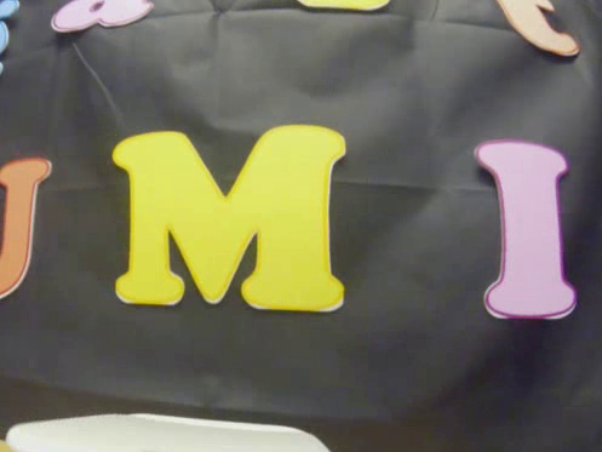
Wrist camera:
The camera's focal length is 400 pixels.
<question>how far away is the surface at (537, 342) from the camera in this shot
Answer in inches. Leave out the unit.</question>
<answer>20.1</answer>
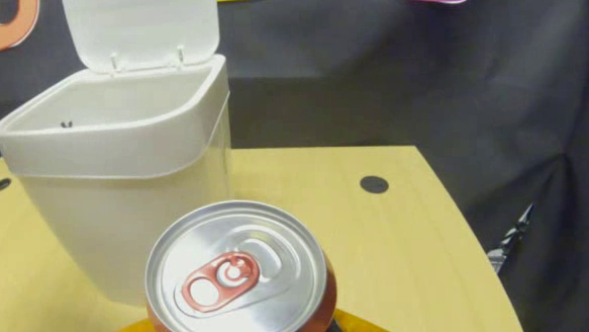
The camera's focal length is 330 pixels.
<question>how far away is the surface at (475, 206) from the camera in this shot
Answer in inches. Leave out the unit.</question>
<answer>28.9</answer>
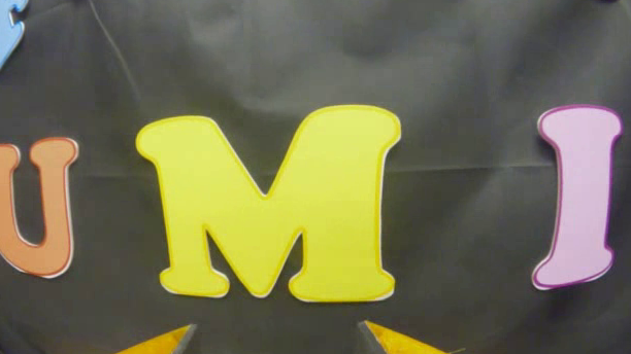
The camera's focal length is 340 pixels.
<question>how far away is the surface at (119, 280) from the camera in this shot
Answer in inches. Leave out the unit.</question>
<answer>16.9</answer>
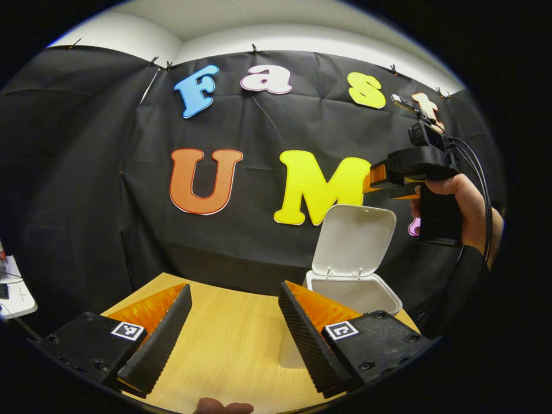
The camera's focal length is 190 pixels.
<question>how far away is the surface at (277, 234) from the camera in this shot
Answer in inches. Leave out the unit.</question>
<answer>26.5</answer>
